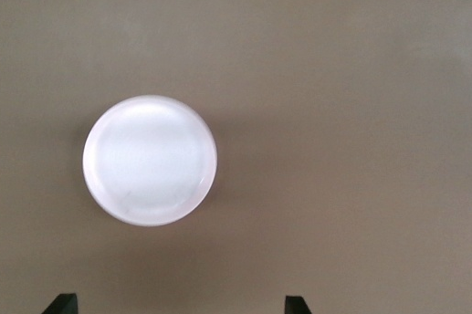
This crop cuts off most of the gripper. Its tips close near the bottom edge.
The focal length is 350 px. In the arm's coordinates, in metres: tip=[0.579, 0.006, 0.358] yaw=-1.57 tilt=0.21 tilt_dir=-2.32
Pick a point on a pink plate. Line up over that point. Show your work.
Pink plate: pixel (150, 160)
Going straight down, the gripper lands at: (159, 155)
Error right in the picture: about -0.013 m
Error up in the picture: about -0.006 m
Picture right, in the arm's axes = (cos(yaw), sin(yaw)) = (cos(-1.57), sin(-1.57)) = (0.001, -1.000)
Picture up, in the arm's axes = (-sin(yaw), cos(yaw)) = (1.000, 0.001)
Move = error right * picture right + error up * picture up = -0.013 * (0.001, -1.000) + (-0.006) * (1.000, 0.001) = (-0.006, 0.013) m
New position = tip + move = (0.579, 0.006) + (-0.006, 0.013) = (0.573, 0.019) m
Length of the move = sqrt((-0.006)^2 + 0.013^2) = 0.014 m
Lined up already (within 0.02 m)? 0.014 < 0.02, so yes
